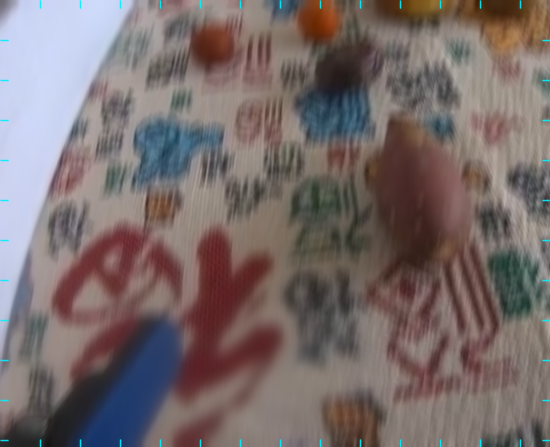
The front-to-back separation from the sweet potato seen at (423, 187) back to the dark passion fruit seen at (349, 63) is 7.8 cm.
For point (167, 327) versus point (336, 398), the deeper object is point (336, 398).
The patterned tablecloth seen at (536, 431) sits 14.5 cm from the camera.
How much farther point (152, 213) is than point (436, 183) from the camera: 7.0 cm.
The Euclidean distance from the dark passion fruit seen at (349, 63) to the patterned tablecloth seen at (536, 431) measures 20.8 cm.
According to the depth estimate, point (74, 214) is 26.0 cm from the camera.
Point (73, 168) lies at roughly 28.5 cm from the camera.
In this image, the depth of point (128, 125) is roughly 29.9 cm.
